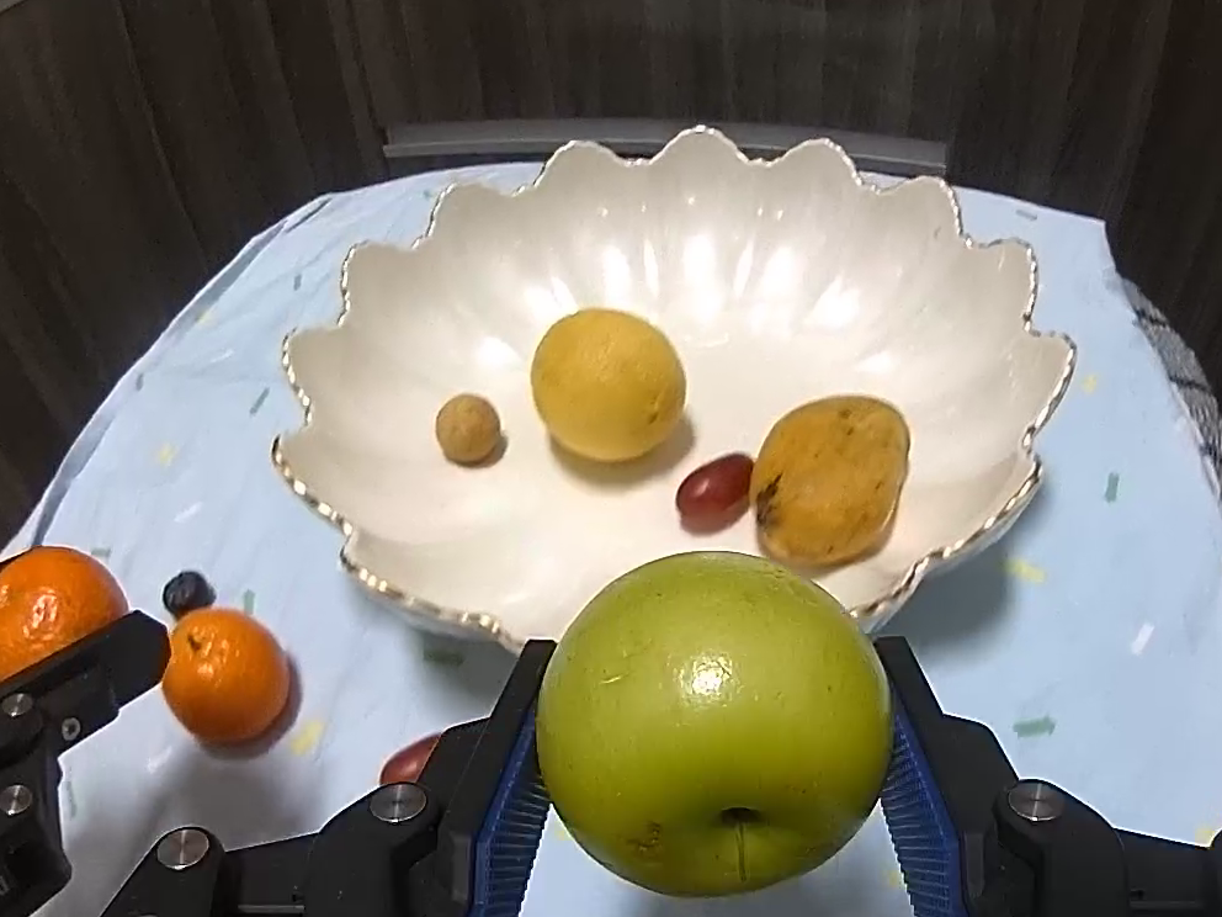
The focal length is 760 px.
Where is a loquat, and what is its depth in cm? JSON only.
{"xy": [829, 481], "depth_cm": 22.7}
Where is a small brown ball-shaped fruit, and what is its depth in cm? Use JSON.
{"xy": [471, 429], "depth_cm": 27.6}
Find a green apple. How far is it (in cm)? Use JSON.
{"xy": [713, 722], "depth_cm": 8.0}
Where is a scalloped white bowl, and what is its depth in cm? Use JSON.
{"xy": [408, 372], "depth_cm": 29.6}
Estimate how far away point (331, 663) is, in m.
0.231
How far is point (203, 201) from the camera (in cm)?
80.8
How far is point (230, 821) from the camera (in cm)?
18.6
